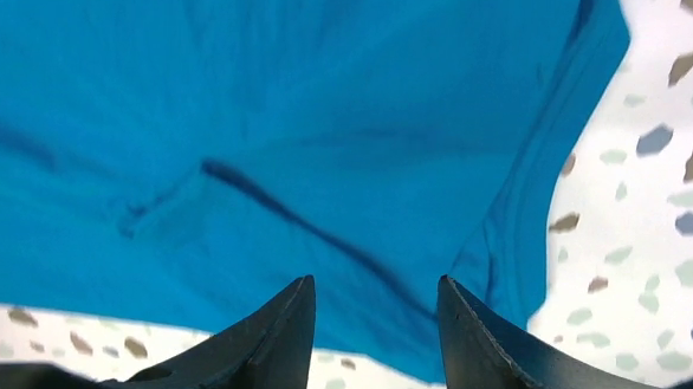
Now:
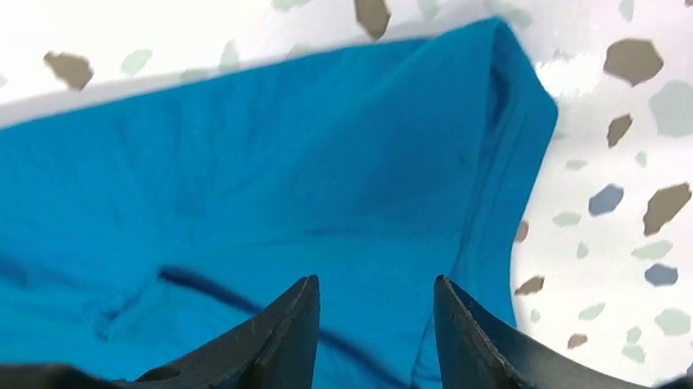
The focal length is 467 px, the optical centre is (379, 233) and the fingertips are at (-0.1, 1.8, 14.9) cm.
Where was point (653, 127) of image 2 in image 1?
out of view
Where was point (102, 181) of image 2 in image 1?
[156, 60]
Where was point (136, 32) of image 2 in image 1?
out of view
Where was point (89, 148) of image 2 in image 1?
[148, 22]
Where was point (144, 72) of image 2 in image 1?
out of view
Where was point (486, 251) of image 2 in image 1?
[533, 180]
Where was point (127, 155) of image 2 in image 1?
[187, 34]
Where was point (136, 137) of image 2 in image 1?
[200, 16]
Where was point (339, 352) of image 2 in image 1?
[368, 271]
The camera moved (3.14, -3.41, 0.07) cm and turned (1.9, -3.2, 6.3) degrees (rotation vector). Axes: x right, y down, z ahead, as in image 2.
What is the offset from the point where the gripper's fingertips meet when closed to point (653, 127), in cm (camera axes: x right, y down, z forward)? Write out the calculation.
Same point in image 1: out of view, so can't triangulate
Depth ~ 18.2 cm
Right of the camera = (x - centre x) * depth / focal length = (653 - 379) * 18.2 / 467 = 10.7 cm
Down from the camera = (y - centre y) * depth / focal length = (127 - 233) * 18.2 / 467 = -4.1 cm
From the fingertips = (right, down, depth) - fingertips = (10.7, -4.1, 18.2) - (-0.1, 1.8, 14.9) = (10.8, -5.9, 3.3) cm
Between the fingers? no
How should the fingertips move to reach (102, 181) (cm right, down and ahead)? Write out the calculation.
Same point in image 1: (156, 60)
Lens distortion: small
Corrected for the turn = (156, 60) rotated by (-1.9, 3.2, -6.3) degrees = (173, 105)
Disparity in y = 105 - 181 = -76 px
Pixels from centre = 105 - 233 = -128 px
Depth = (focal length * move down - pixels from centre * move ahead) / disparity = (467 * (-3.41) - (-128) * 0.07) / (-76) = (-1592.47 - (-8.96)) / (-76) = -1583.51 / (-76) = 20.8 cm
Right of the camera ~ -12.5 cm
Down from the camera ~ -2.3 cm
From the fingertips = (right, down, depth) - fingertips = (-12.5, -2.3, 20.8) - (-0.1, 1.8, 14.9) = (-12.4, -4.1, 5.9) cm
Between the fingers? no
